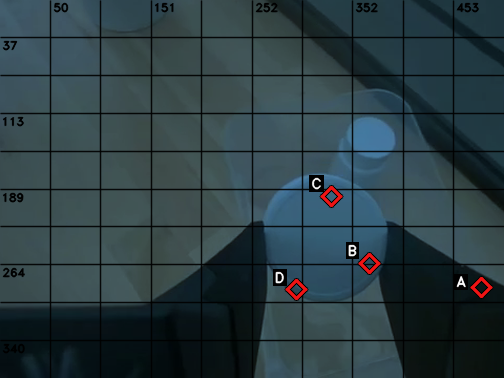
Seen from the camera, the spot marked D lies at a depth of 9.8 centimeters.
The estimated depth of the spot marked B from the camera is 9.4 centimeters.
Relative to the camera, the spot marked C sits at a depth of 9.7 centimeters.
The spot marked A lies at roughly 6.0 centimeters from the camera.
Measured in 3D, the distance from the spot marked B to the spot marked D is 2.2 centimeters.
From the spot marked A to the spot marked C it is 4.5 centimeters.
